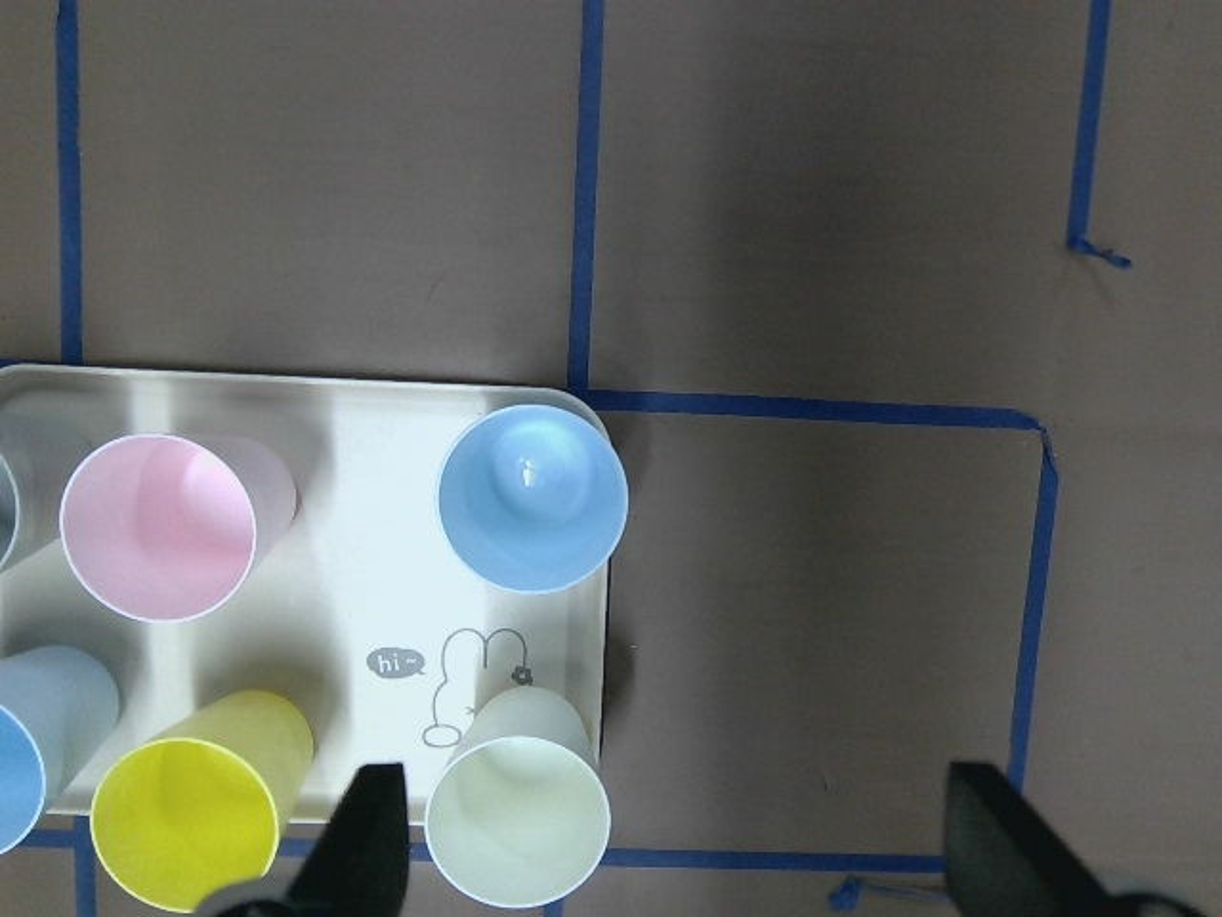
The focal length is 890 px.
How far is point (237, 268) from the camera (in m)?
0.419
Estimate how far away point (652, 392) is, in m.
0.436
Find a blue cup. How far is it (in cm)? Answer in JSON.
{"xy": [531, 501], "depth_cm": 43.7}
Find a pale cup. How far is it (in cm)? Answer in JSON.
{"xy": [516, 822], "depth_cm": 42.9}
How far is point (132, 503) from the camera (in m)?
0.387
